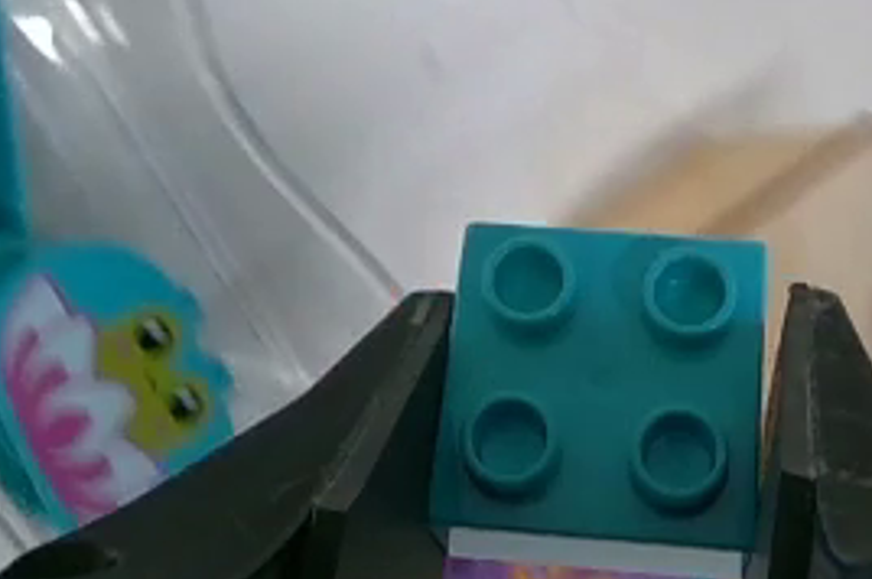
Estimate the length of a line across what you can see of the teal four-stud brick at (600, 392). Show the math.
Actual size ≈ 3.2 cm
Opposite edges: (593, 541), (608, 233)
Size in the image = sqrt((608 - 593)^2 + (541 - 233)^2) = 308 px
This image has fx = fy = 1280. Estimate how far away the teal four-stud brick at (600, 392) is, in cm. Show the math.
Distance from the camera = focal length * actual size / size in the image = 1280 * 3.2 / 308 = 13.3 cm
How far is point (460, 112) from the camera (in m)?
0.328
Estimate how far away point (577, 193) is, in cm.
35.2
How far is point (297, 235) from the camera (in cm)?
29.9
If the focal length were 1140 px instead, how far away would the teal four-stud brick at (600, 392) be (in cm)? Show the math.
Distance from the camera = focal length * actual size / size in the image = 1140 * 3.2 / 308 = 11.8 cm
